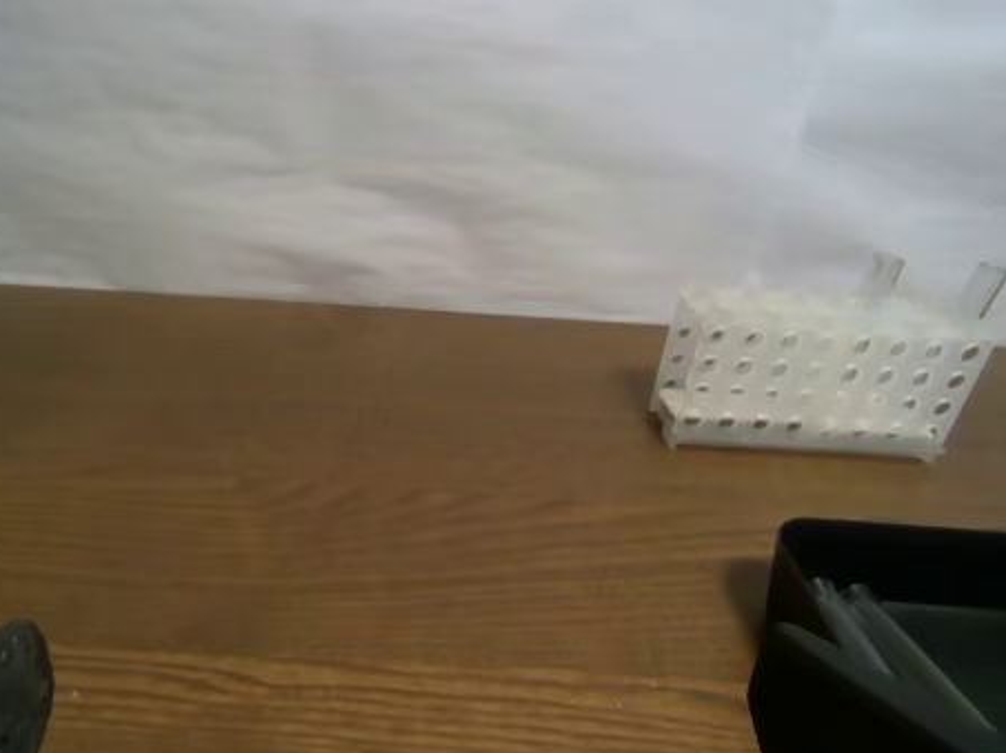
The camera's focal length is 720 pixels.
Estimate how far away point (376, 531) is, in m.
0.380
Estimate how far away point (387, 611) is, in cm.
33.2
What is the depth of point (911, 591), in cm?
34.0
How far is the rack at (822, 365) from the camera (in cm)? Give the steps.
True size: about 18.8 cm
Edge pixels: (666, 343), (987, 362)
Apparent size = sqrt((987 - 666)^2 + (362 - 343)^2) = 322 px
Distance from the camera = focal length * true size / apparent size = 720 * 18.8 / 322 = 42.0 cm
